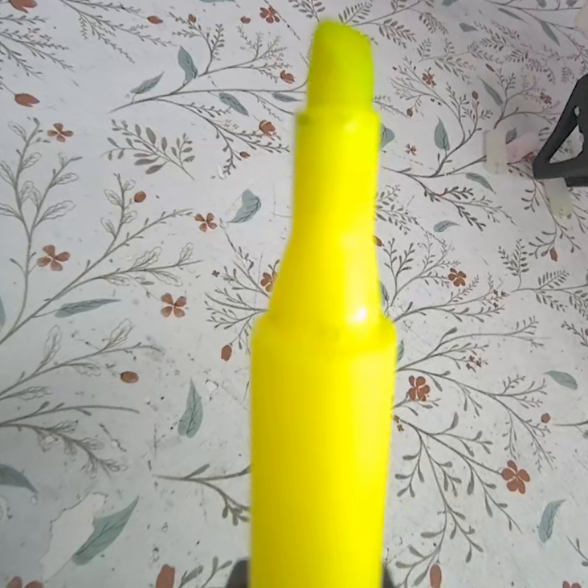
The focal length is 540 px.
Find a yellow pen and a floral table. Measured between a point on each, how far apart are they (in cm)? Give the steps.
Yellow pen: pixel (320, 304), depth ≈ 5.3 cm
Floral table: pixel (87, 13), depth ≈ 35.1 cm
Difference across the image ≈ 22.0 cm
Depth difference = 35.1 - 5.3 = 29.8 cm
Straight-line distance = √(difference across the image² + depth difference²) = √(22.0² + 29.8²) = 37.0 cm
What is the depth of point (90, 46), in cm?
33.9
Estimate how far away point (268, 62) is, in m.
0.394
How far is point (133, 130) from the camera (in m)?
0.323
